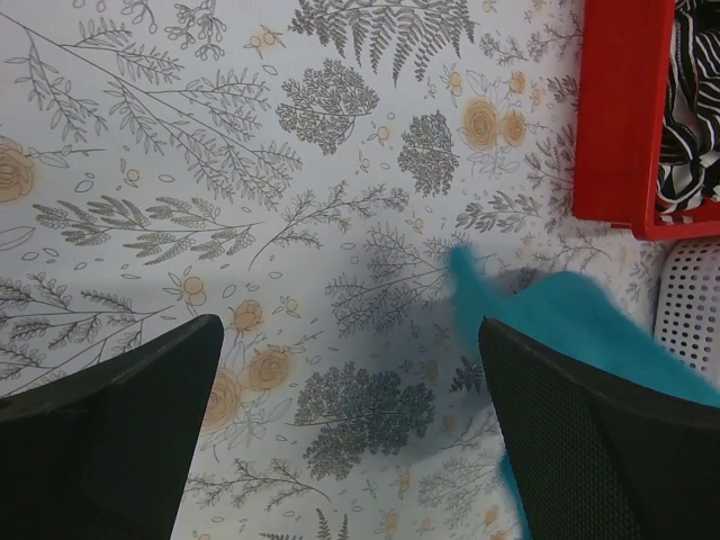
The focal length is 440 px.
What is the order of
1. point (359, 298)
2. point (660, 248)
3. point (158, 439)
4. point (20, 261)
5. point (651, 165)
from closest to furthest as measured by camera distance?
point (158, 439)
point (20, 261)
point (359, 298)
point (651, 165)
point (660, 248)

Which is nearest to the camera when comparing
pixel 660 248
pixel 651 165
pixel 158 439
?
pixel 158 439

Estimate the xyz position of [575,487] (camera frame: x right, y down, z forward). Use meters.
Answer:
(0.044, 0.042, 0.085)

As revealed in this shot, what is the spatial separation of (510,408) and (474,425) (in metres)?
0.306

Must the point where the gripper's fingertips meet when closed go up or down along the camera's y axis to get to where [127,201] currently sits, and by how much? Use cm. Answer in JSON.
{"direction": "up", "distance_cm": 5.6}

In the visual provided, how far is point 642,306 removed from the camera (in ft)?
1.770

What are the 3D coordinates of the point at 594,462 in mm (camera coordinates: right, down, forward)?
(44, 34, 79)

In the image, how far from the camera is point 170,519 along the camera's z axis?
111 millimetres

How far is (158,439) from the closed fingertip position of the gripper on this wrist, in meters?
0.067

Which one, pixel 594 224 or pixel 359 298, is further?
pixel 594 224

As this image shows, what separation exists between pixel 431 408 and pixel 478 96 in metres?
0.258

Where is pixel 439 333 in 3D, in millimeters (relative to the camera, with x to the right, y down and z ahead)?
(72, 49, 362)

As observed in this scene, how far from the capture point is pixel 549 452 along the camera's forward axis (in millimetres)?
96

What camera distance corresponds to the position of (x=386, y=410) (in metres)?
0.343

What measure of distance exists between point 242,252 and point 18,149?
0.389 ft

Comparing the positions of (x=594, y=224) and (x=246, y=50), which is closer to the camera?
(x=246, y=50)

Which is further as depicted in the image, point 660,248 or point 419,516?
point 660,248

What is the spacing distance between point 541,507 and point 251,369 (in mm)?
209

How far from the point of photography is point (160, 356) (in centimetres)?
10.5

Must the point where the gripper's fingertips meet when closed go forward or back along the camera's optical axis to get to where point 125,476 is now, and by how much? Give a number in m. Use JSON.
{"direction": "back", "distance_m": 0.060}

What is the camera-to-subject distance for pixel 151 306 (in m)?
0.243

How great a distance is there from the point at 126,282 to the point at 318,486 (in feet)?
0.646

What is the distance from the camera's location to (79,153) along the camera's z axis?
0.709 feet

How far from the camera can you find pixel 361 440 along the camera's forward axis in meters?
0.334

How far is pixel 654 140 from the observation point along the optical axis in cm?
35.3

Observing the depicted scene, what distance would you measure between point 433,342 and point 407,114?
0.178 metres

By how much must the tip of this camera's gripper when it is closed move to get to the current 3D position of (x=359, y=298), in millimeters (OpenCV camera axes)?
(7, 0, 167)
